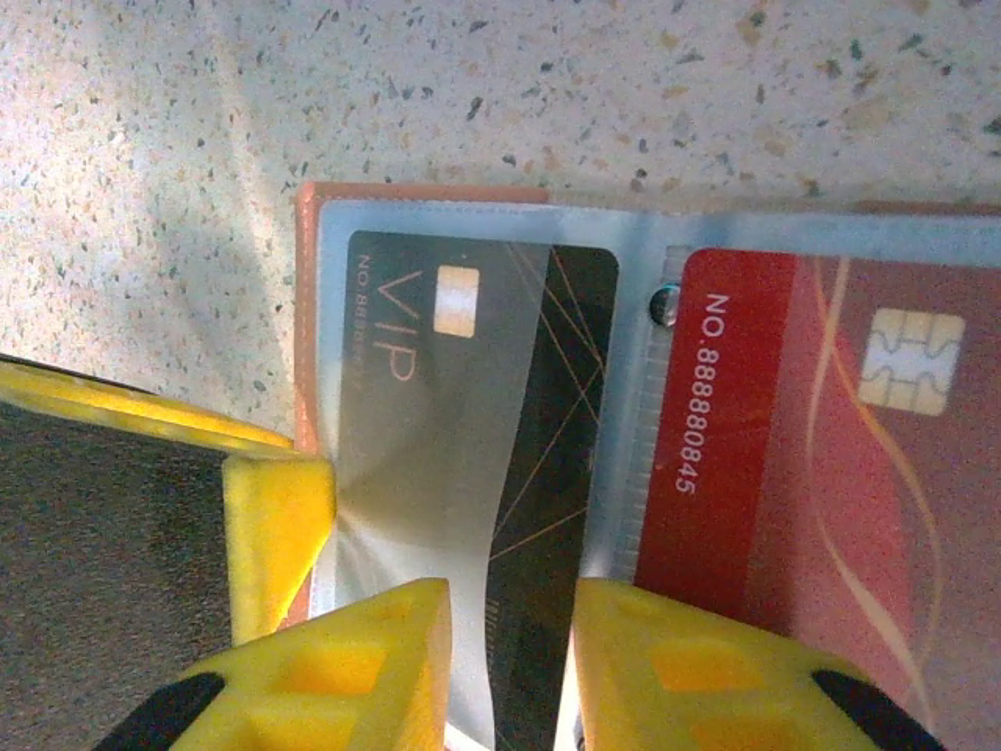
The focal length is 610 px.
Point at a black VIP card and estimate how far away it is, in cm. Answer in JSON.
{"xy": [474, 352], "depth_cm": 9.9}
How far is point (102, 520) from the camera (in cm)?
8.0
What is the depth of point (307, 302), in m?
0.134
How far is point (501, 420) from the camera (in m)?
0.096
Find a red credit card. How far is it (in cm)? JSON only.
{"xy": [825, 507], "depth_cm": 7.5}
